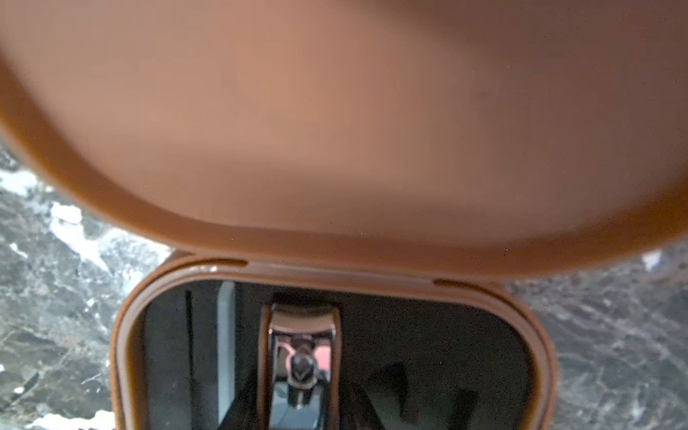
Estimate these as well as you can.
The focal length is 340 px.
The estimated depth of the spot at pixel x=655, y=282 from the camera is 10.6 cm.
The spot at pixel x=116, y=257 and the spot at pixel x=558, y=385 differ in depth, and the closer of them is the spot at pixel x=116, y=257.
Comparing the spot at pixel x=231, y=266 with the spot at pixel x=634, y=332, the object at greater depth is the spot at pixel x=634, y=332.
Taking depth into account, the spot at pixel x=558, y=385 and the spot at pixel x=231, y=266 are 10.4 cm apart.
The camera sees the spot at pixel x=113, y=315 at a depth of 9.8 cm.
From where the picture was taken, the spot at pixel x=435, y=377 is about 10.9 cm away.
